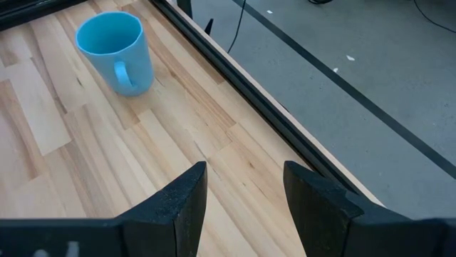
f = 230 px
For my lab report, what is the width of the blue mug located at 111,42? Measure in metres. Digits only.

0.082

Estimate depth: the blue mug located at 111,42. Measure in metres. Digits only.

0.359

